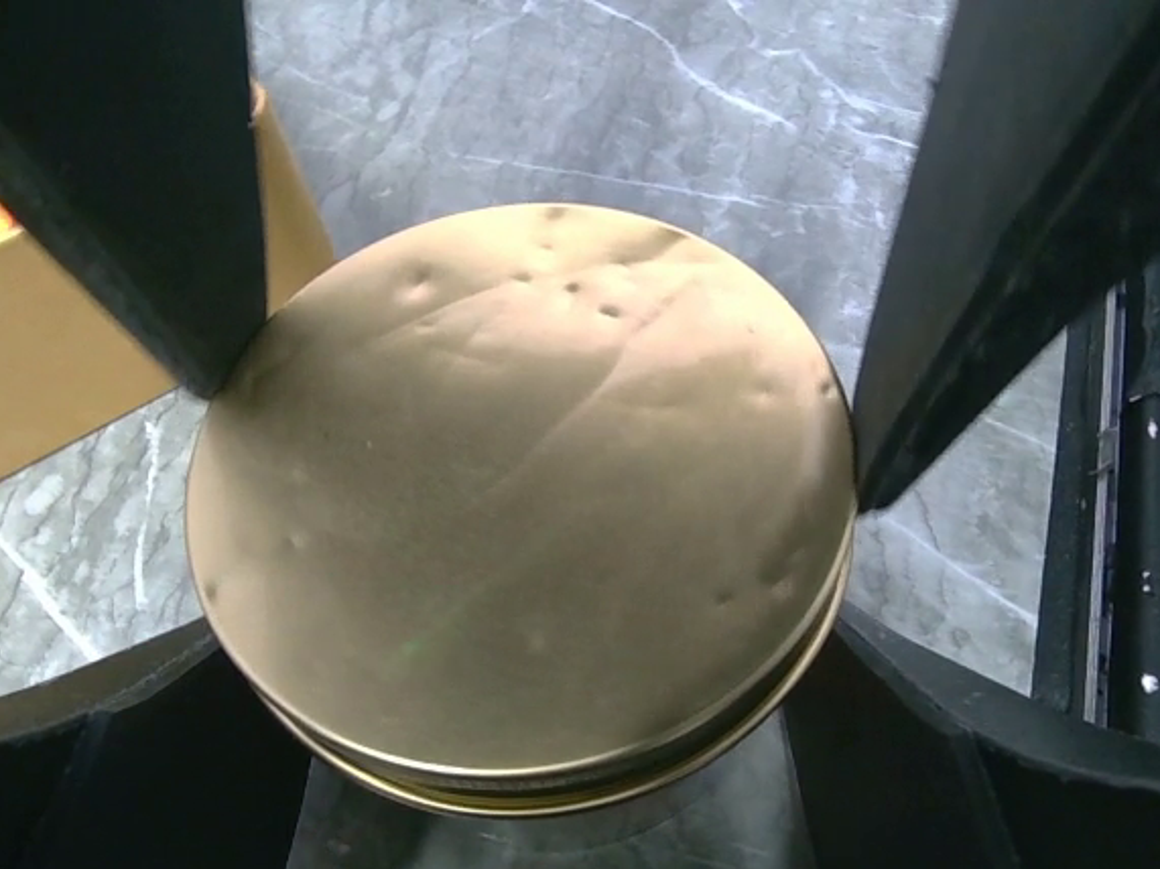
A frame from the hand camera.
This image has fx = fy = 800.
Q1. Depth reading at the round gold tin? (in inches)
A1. 3.5

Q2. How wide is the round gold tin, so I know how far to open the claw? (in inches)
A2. 3.0

